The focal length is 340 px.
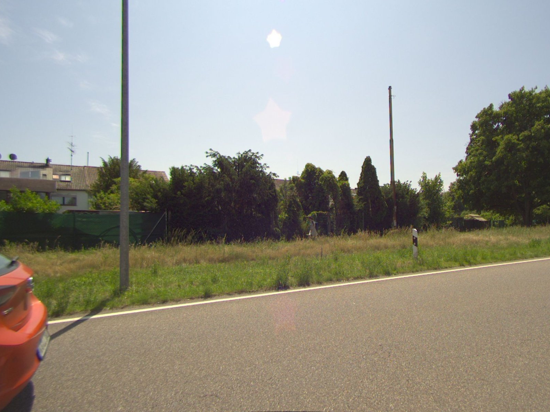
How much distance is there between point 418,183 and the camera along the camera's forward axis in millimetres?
29438

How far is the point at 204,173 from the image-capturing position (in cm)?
1765

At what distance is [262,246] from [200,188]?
677 centimetres

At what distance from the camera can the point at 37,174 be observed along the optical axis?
147 ft

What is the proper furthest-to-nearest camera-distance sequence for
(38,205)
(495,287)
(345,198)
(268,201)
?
(345,198), (268,201), (38,205), (495,287)

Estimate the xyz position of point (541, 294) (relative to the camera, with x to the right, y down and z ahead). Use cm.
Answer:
(477, 152, 582)

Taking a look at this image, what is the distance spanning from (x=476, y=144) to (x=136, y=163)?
3885 cm

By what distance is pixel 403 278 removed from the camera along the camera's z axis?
7.32 meters

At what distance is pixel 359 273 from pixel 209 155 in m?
12.2

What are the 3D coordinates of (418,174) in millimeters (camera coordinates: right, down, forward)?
(12635, -2664, 29128)

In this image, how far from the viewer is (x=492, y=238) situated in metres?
16.6

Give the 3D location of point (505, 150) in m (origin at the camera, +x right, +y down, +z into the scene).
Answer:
(23.00, -5.27, 32.71)

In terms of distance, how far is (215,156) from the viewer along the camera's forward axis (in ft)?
58.4

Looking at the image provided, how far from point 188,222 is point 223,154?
4.26 metres

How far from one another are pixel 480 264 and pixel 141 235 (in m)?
13.9

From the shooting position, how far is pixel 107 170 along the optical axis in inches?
1218

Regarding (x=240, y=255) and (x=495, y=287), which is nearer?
(x=495, y=287)

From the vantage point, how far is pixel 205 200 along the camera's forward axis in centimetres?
1739

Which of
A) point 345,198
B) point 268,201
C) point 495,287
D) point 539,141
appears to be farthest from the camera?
point 539,141

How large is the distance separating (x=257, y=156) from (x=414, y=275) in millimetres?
11258

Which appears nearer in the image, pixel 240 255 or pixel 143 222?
pixel 240 255

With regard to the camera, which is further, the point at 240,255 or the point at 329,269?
the point at 240,255

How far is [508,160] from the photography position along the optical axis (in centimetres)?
3327
